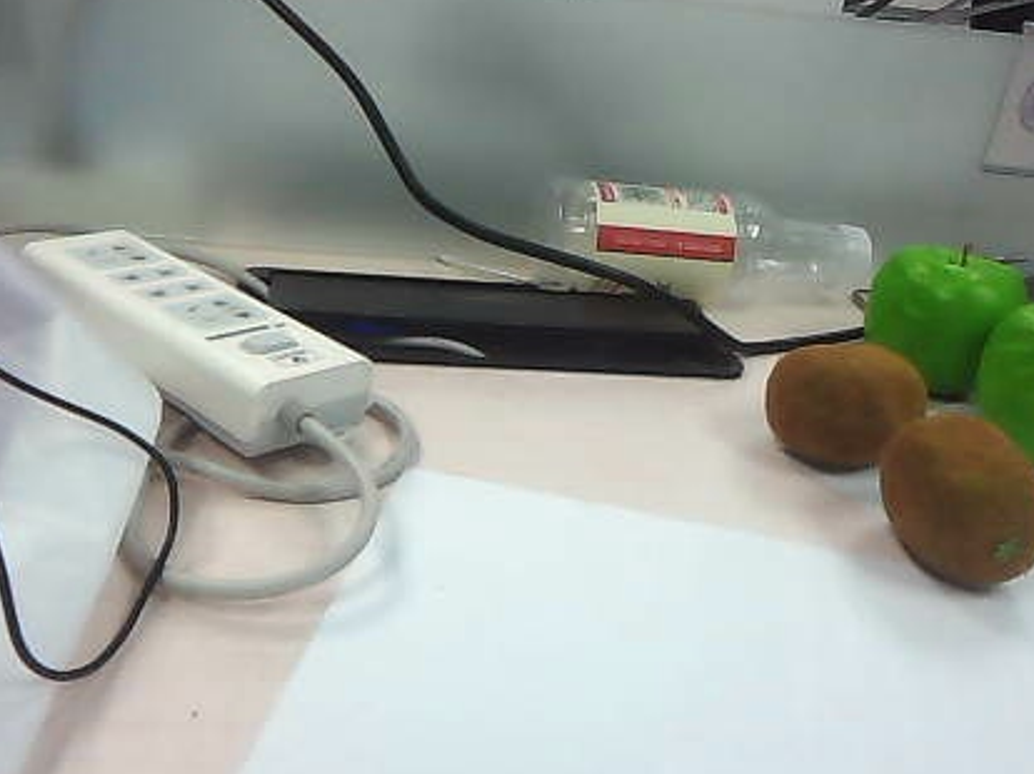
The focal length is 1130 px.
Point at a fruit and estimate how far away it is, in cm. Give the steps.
Pixel: (840, 400)
Opposite edges: (765, 405), (925, 405)
Span in the image = 925 - 765 = 160 px
Actual span ~ 6.9 cm
Depth = focal length * actual span / span in the image = 1130 * 6.9 / 160 = 48.7 cm
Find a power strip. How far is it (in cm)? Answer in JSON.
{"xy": [231, 358], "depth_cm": 44.5}
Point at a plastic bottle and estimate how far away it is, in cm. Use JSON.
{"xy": [700, 243], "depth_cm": 64.2}
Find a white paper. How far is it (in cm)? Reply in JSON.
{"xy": [718, 755], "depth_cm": 34.4}
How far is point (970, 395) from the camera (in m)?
0.587
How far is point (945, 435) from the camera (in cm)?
43.8
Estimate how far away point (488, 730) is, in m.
0.341
